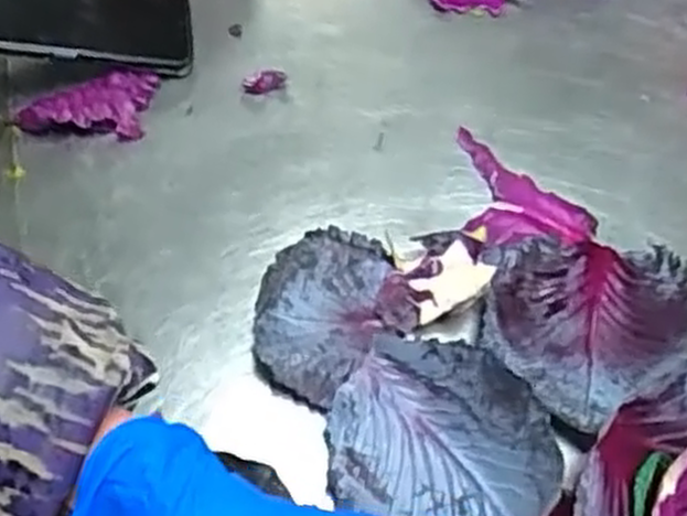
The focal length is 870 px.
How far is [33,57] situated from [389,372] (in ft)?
0.956

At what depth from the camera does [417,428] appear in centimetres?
44.8

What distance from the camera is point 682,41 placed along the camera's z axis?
0.595 meters

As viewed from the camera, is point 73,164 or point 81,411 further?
point 73,164

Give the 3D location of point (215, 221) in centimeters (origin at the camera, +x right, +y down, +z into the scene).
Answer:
(-7.4, -2.2, 51.3)

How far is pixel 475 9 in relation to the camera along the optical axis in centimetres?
60.5

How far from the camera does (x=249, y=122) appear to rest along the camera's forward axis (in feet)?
1.818

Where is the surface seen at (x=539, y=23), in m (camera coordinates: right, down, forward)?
(0.139, -0.166, 0.606)

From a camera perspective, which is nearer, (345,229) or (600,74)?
(345,229)

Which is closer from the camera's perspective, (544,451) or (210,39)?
(544,451)

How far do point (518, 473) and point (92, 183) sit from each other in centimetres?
29.8

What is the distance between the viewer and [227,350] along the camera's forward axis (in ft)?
1.555

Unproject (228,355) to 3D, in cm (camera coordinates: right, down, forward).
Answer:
(-6.0, 5.2, 47.4)

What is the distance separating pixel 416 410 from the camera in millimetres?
449

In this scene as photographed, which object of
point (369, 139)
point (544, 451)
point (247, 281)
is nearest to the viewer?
point (544, 451)

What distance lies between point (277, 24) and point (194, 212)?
6.33 inches

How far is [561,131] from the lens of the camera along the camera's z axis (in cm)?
55.4

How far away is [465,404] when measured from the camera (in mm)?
436

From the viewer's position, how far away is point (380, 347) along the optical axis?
17.55 inches

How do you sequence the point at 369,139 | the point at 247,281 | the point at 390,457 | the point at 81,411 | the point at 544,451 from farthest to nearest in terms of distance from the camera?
the point at 369,139 > the point at 247,281 > the point at 390,457 > the point at 544,451 > the point at 81,411

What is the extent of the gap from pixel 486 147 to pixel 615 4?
0.568ft

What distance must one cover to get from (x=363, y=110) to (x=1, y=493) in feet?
1.113

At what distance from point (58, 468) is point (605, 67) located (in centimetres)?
44.4
